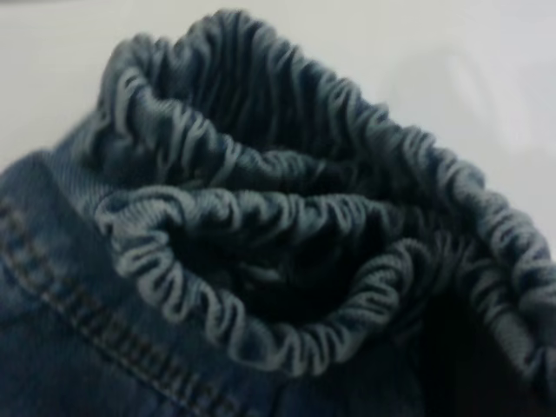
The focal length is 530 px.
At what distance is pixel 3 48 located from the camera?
198 millimetres

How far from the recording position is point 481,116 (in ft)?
0.98

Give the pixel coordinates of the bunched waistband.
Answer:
(287, 260)

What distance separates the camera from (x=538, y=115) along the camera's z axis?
32.2 centimetres

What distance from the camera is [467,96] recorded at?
0.991 ft

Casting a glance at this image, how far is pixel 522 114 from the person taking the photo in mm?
316

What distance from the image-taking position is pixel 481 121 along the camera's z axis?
0.978ft

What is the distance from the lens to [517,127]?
0.31m

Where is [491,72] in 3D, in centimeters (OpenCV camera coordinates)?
(12.3, -8.5, 32.0)

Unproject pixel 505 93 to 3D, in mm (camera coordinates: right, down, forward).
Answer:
(131, -72, 317)

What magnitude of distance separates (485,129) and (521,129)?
1.15 inches

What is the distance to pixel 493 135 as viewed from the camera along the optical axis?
29.8 centimetres
